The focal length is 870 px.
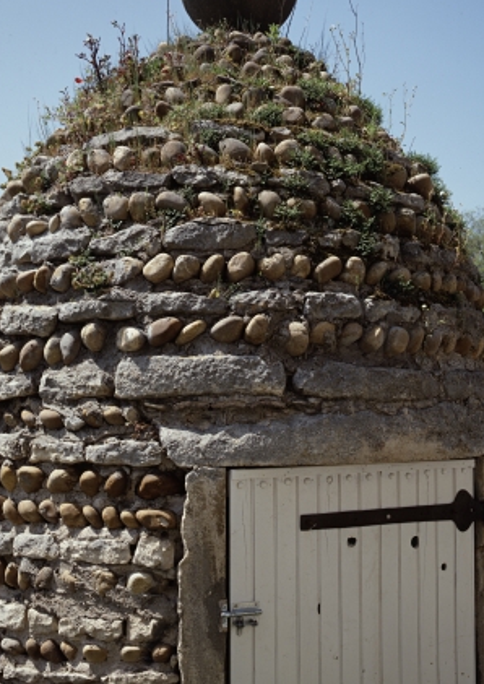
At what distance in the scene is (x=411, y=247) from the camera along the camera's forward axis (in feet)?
15.9

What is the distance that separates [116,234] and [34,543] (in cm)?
159

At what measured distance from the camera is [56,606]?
4111mm

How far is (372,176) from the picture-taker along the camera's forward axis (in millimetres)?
4951

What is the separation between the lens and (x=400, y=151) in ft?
17.5

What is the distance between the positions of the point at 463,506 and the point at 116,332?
2.12 m

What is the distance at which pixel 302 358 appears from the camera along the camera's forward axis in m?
4.25

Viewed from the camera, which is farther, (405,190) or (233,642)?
(405,190)

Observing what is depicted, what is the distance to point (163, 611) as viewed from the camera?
3938mm

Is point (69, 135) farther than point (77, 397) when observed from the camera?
Yes

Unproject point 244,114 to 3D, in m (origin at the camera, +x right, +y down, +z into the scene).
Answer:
(0.01, -1.23, 4.87)

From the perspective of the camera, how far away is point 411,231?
16.1 ft

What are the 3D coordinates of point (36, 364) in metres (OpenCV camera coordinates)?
(-1.05, 0.12, 4.43)

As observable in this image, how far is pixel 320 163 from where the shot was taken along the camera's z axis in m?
4.70

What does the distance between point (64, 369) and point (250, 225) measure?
3.83ft

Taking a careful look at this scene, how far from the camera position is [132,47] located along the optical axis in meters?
5.52

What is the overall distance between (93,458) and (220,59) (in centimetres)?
262

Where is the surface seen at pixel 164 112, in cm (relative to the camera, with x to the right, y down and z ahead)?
(-42, -123, 485)

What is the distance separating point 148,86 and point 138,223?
1172 mm

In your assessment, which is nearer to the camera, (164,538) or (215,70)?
(164,538)

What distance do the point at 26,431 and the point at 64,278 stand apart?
80 cm
